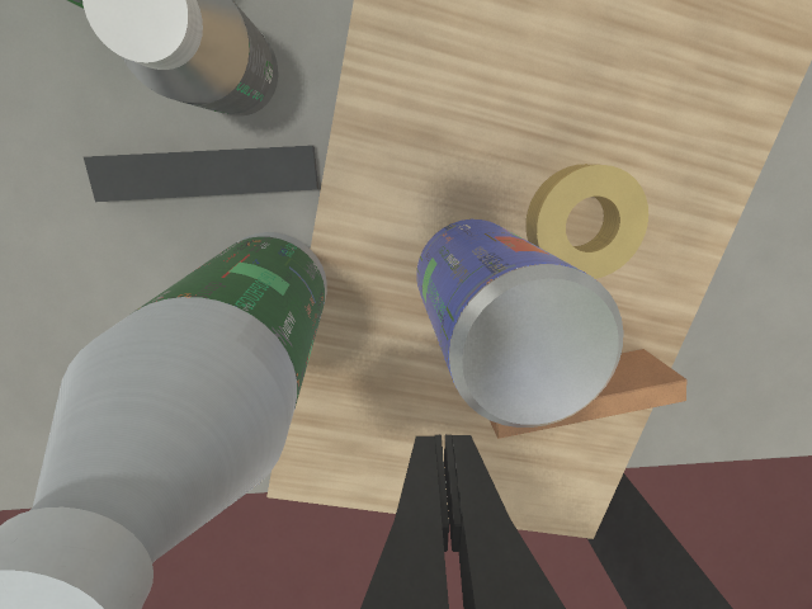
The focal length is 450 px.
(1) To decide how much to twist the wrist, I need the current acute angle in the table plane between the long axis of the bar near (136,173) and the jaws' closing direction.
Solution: 2 degrees
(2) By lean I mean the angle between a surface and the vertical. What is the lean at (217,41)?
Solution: 26 degrees
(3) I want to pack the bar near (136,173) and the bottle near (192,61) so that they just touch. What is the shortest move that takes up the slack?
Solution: 0.017 m
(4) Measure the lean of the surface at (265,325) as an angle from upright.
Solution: 1 degree
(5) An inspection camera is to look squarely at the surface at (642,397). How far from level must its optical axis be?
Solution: 90 degrees
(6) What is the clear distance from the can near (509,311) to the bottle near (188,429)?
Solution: 0.054 m
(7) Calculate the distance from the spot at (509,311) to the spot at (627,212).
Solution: 0.144 m
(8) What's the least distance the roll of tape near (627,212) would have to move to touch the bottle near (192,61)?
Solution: 0.155 m
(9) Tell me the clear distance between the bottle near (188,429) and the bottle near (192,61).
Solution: 0.062 m
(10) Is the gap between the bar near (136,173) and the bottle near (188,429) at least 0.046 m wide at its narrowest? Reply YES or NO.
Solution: NO
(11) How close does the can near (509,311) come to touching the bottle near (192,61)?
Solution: 0.114 m
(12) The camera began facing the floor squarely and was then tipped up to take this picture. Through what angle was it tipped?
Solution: 19 degrees
